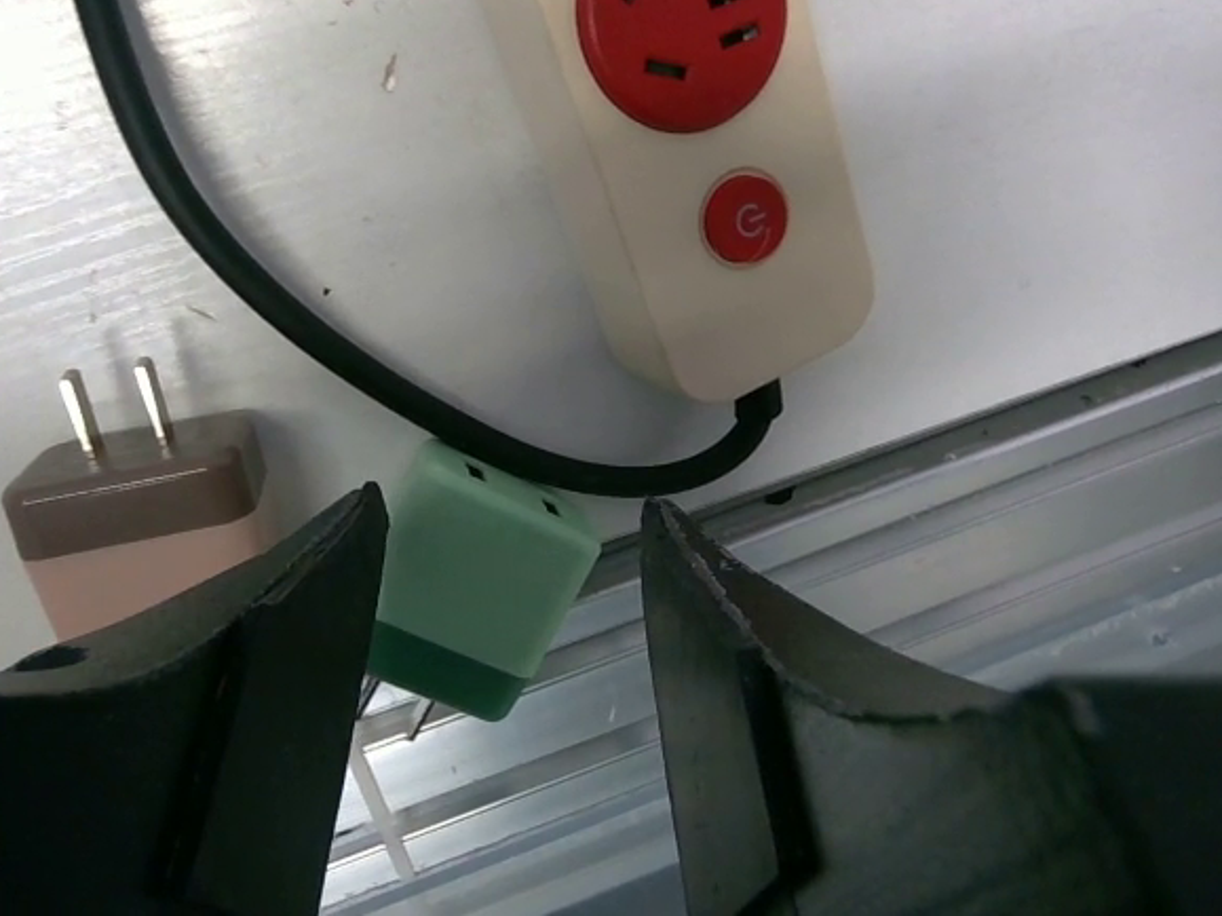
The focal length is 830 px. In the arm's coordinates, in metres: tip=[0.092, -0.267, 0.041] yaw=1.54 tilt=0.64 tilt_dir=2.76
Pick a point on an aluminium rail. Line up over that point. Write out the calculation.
Aluminium rail: at (969, 516)
Where the gripper would land: (497, 489)
Offset right in the image ≈ 0.127 m
Offset up in the image ≈ -0.024 m
Image right, in the arm's axes = (cos(yaw), sin(yaw)) = (cos(1.54), sin(1.54)) = (0.031, 1.000)
Image up, in the arm's axes = (-sin(yaw), cos(yaw)) = (-1.000, 0.031)
Move = offset right * image right + offset up * image up = 0.127 * (0.031, 1.000) + (-0.024) * (-1.000, 0.031) = (0.028, 0.126) m
Goal = tip + move = (0.092, -0.267) + (0.028, 0.126) = (0.120, -0.141) m
Length of the move = sqrt(0.028^2 + 0.126^2) = 0.129 m
Lined up before the move (within 0.02 m)? 0.129 >= 0.02, so no
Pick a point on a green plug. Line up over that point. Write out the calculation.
Green plug: at (484, 577)
Where the gripper would land: (497, 489)
Offset right in the image ≈ -0.003 m
Offset up in the image ≈ -0.017 m
Image right, in the arm's axes = (cos(yaw), sin(yaw)) = (cos(1.54), sin(1.54)) = (0.031, 1.000)
Image up, in the arm's axes = (-sin(yaw), cos(yaw)) = (-1.000, 0.031)
Move = offset right * image right + offset up * image up = -0.003 * (0.031, 1.000) + (-0.017) * (-1.000, 0.031) = (0.017, -0.004) m
Goal = tip + move = (0.092, -0.267) + (0.017, -0.004) = (0.109, -0.271) m
Length of the move = sqrt(0.017^2 + (-0.004)^2) = 0.017 m
Lined up before the move (within 0.02 m)? 0.017 < 0.02, so yes
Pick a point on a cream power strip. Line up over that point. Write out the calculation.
Cream power strip: at (716, 220)
Where the gripper would land: (497, 489)
Offset right in the image ≈ 0.036 m
Offset up in the image ≈ 0.051 m
Image right, in the arm's axes = (cos(yaw), sin(yaw)) = (cos(1.54), sin(1.54)) = (0.031, 1.000)
Image up, in the arm's axes = (-sin(yaw), cos(yaw)) = (-1.000, 0.031)
Move = offset right * image right + offset up * image up = 0.036 * (0.031, 1.000) + 0.051 * (-1.000, 0.031) = (-0.050, 0.038) m
Goal = tip + move = (0.092, -0.267) + (-0.050, 0.038) = (0.042, -0.229) m
Length of the move = sqrt((-0.050)^2 + 0.038^2) = 0.063 m
Lined up before the move (within 0.02 m)? 0.063 >= 0.02, so no
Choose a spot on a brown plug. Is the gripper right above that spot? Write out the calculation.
Brown plug: at (134, 503)
Where the gripper would land: (497, 489)
Offset right in the image ≈ -0.065 m
Offset up in the image ≈ 0.003 m
Image right, in the arm's axes = (cos(yaw), sin(yaw)) = (cos(1.54), sin(1.54)) = (0.031, 1.000)
Image up, in the arm's axes = (-sin(yaw), cos(yaw)) = (-1.000, 0.031)
Move = offset right * image right + offset up * image up = -0.065 * (0.031, 1.000) + 0.003 * (-1.000, 0.031) = (-0.005, -0.065) m
Goal = tip + move = (0.092, -0.267) + (-0.005, -0.065) = (0.087, -0.332) m
Length of the move = sqrt((-0.005)^2 + (-0.065)^2) = 0.065 m
Lined up (within 0.02 m)? 0.065 >= 0.02, so no
